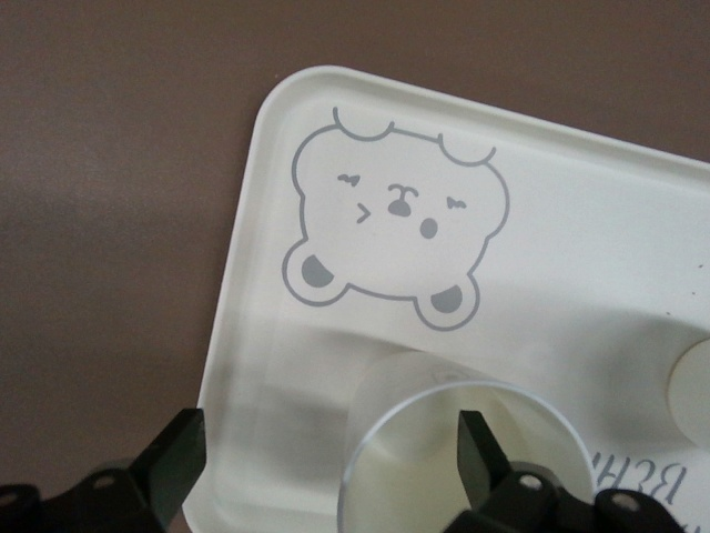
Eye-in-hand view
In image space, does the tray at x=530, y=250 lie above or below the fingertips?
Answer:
Above
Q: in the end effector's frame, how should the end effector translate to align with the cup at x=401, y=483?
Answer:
2.9 cm right; 3.4 cm down
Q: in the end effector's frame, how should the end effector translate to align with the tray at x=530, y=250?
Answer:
9.3 cm right; 6.8 cm up
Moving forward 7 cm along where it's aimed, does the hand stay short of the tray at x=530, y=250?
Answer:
No
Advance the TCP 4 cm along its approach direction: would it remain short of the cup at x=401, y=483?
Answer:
No
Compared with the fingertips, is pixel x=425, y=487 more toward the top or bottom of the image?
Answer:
Bottom
